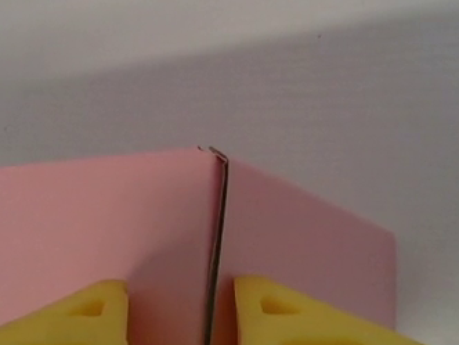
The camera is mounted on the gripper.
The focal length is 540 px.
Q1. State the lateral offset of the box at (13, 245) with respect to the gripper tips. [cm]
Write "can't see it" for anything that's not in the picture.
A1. Maybe 3.6 cm to the left.

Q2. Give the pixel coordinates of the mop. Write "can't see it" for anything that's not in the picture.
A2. can't see it

